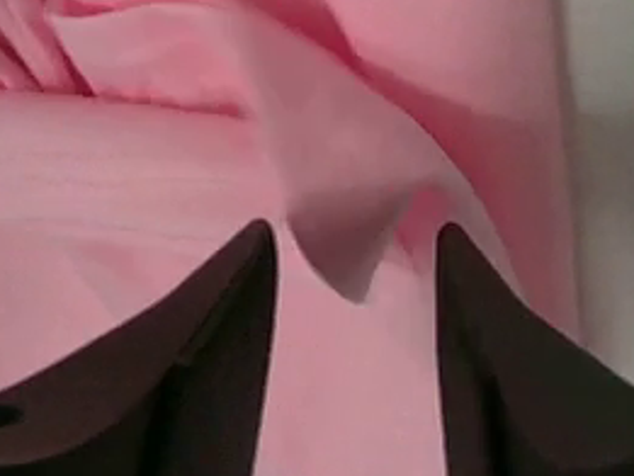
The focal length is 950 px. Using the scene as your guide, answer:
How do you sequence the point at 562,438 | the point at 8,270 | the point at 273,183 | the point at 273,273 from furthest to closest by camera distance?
the point at 8,270 → the point at 273,183 → the point at 273,273 → the point at 562,438

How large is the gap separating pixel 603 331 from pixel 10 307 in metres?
0.189

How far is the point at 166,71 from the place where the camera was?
0.208 metres

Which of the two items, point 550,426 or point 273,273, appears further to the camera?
point 273,273

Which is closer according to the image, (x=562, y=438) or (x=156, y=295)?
(x=562, y=438)

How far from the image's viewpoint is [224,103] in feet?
0.666

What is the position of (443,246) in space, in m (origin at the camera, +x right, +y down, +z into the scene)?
(0.017, 0.001, 0.129)

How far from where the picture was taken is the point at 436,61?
169 mm

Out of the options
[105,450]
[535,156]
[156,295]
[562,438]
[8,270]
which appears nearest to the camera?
[562,438]

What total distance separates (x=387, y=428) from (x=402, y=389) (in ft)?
0.049

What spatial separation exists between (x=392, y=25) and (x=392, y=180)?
2.8 cm

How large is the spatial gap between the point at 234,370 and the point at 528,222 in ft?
0.295

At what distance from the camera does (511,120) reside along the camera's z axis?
0.170m

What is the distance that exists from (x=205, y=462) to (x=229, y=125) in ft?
0.395

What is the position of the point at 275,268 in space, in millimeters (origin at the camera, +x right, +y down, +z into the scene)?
(-6, 4, 141)

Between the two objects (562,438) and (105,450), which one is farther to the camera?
(105,450)

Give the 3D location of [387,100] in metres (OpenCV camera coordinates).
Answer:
(0.013, -0.025, 0.172)

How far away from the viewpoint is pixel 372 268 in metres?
0.191

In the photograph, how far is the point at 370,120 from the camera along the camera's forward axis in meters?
0.173

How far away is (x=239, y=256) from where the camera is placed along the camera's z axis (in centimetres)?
12.8

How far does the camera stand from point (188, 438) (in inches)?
3.31

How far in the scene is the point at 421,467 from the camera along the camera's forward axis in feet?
0.774

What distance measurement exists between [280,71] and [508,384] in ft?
0.353
